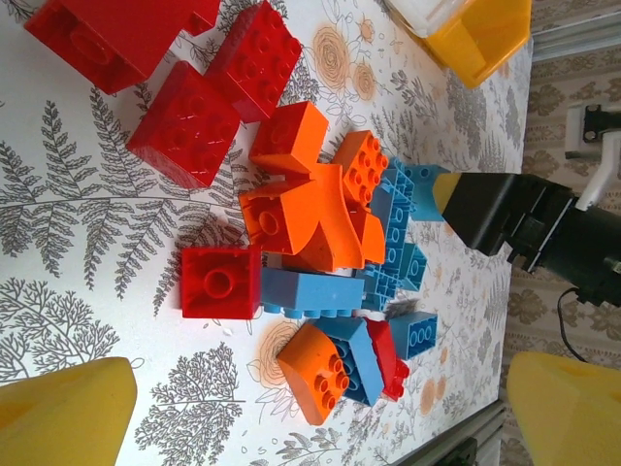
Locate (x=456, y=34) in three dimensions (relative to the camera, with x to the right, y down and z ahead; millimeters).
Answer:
(121, -169, 317)

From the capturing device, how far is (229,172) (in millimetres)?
194

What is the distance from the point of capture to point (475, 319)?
0.544 meters

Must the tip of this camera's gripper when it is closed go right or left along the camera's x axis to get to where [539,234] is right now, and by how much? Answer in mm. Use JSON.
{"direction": "right", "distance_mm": 150}

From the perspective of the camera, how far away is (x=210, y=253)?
172 millimetres

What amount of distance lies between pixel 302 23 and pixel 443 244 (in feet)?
0.958

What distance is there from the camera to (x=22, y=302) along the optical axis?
12.9 cm

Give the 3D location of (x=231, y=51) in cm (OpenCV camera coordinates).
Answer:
(-3.8, -8.3, 17.2)

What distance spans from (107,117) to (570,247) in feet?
0.937

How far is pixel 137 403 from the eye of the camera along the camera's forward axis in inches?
6.38

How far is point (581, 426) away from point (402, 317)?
0.883 ft

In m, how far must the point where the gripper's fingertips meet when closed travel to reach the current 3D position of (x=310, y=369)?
0.140

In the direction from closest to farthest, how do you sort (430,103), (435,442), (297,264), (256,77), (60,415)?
(60,415), (256,77), (297,264), (430,103), (435,442)

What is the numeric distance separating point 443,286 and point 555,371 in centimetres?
37.7

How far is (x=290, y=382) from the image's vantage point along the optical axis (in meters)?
0.235

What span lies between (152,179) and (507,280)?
680 millimetres

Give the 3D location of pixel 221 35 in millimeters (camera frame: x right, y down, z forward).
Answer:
(-45, -98, 185)

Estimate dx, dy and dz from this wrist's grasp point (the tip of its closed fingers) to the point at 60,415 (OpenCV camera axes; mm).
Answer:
(-48, -1, -25)

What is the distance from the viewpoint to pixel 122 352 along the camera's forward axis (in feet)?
0.512

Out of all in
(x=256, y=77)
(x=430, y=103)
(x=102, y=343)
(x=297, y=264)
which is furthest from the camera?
(x=430, y=103)

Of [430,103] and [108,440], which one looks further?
[430,103]

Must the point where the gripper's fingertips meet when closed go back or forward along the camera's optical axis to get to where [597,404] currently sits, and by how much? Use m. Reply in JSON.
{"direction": "back", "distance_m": 0.028}

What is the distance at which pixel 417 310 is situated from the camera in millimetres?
383

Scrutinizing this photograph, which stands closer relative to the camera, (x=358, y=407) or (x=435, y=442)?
(x=358, y=407)

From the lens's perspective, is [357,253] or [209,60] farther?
[357,253]

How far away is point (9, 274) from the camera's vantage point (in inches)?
4.93

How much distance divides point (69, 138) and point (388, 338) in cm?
22.5
